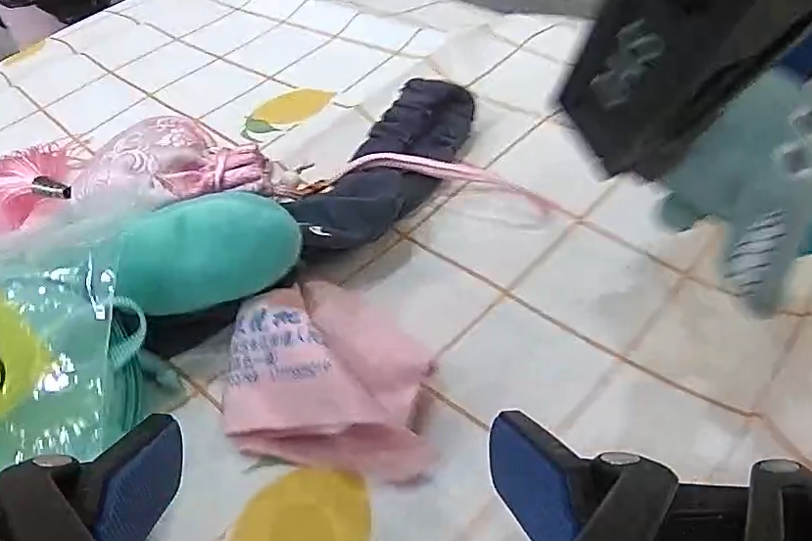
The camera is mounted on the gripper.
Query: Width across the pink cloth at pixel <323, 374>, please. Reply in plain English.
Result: 5.6 cm
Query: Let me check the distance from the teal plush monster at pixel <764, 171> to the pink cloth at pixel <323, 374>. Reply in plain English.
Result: Looks like 13.0 cm.
